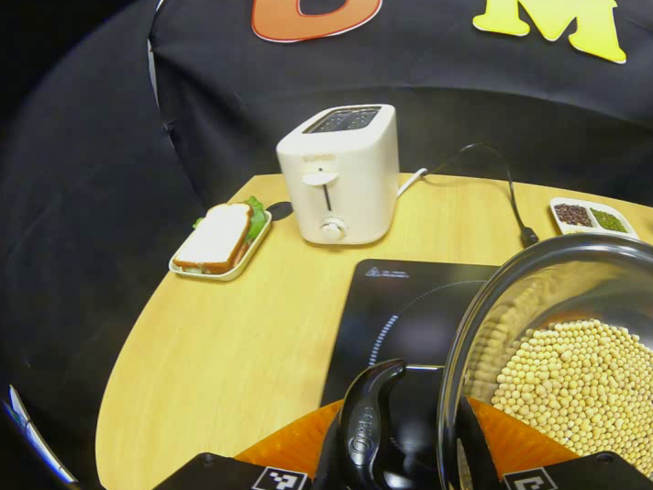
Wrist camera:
* **point (272,338) z distance from camera (metres):** 0.287
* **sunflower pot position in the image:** Not in this picture.
* **the sandwich near (221,236) ↔ point (207,137) distance (metres):** 0.379
* **pixel of the pot:** (637,328)
* **pixel of the toaster:** (338,173)
* **Euclidean point (363,188)–the cooktop near (403,312) (metres):** 0.157
